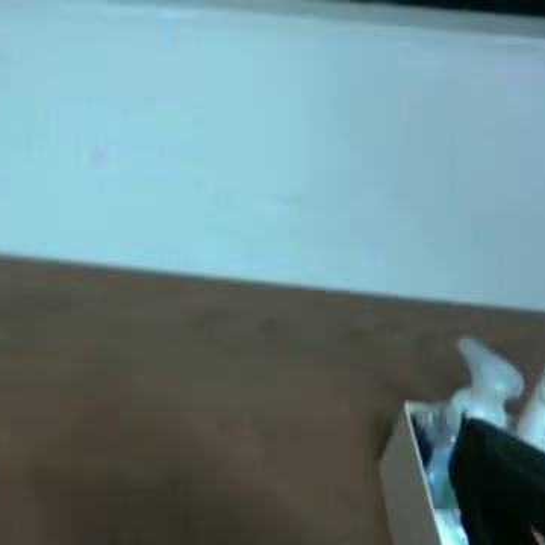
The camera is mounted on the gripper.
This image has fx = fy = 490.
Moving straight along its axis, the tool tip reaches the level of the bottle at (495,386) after 22.3 cm.
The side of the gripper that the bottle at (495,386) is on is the right.
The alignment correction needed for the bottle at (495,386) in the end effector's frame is 21.6 cm right and 16.6 cm down.
